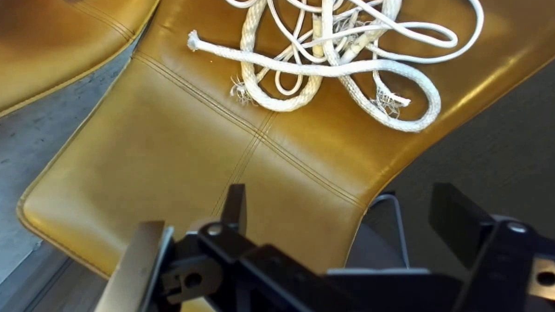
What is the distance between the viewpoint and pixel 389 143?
1.668 ft

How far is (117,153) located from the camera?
386 millimetres

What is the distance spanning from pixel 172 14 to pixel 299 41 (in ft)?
0.58

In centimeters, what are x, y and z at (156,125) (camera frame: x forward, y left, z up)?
(43.4, 15.4, 3.8)

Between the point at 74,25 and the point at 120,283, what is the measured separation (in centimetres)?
43.7

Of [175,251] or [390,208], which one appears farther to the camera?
[390,208]

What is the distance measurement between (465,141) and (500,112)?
6.06 inches

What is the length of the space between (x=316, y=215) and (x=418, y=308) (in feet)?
1.41

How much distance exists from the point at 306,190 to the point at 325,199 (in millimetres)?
33

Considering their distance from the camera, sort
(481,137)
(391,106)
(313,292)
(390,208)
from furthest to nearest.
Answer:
(390,208) → (481,137) → (391,106) → (313,292)

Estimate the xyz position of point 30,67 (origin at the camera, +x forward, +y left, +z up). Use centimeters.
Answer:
(36.2, 26.1, 9.4)

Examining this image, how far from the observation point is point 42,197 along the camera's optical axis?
0.32 meters

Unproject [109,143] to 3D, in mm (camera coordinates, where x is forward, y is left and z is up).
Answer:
(386, 191, 15)

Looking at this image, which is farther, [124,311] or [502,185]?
[502,185]

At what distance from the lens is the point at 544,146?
49.80 inches

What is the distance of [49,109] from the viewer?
61.6 centimetres

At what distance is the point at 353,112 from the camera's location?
19.58 inches

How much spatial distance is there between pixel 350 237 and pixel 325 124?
0.581 ft

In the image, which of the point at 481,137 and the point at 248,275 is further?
the point at 481,137

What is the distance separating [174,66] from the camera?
47.5cm

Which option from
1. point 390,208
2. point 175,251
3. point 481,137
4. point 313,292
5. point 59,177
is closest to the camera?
point 313,292

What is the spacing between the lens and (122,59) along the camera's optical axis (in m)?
0.47

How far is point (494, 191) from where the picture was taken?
4.547 ft
